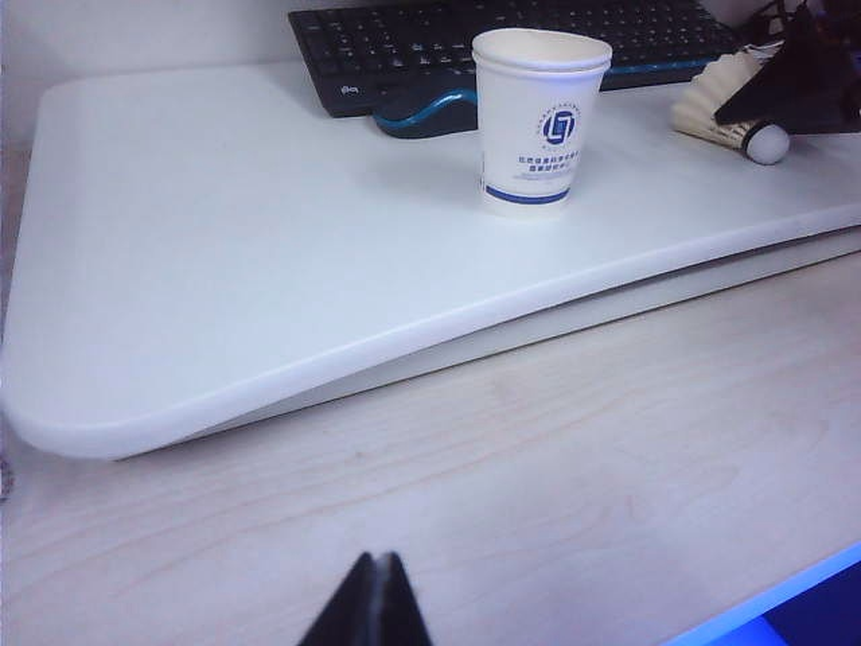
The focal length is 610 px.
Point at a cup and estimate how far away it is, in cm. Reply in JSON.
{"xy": [540, 77], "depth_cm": 29.7}
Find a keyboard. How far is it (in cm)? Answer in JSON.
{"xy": [363, 53], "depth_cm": 50.3}
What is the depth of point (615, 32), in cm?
58.1
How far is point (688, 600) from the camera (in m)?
0.234
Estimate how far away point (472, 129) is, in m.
0.469
